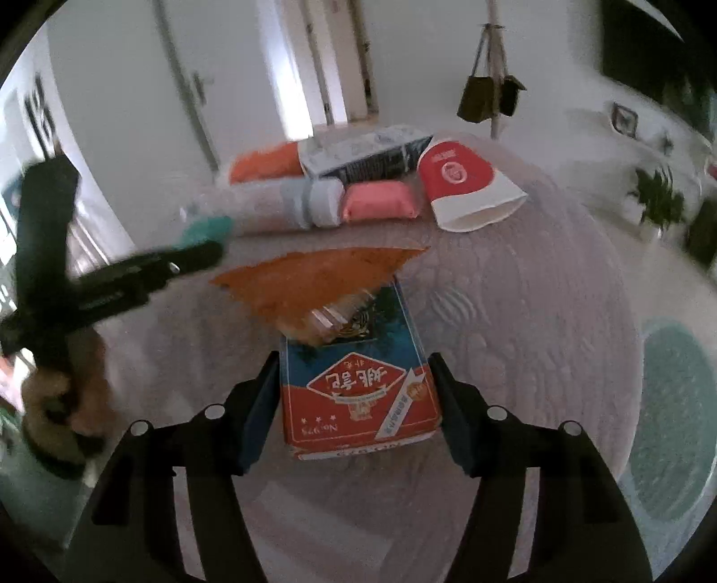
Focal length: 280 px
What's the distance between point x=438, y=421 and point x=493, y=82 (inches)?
57.4 inches
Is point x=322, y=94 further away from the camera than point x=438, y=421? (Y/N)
Y
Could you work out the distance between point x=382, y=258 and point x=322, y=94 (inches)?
131.2 inches
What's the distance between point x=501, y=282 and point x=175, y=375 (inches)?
9.4 inches
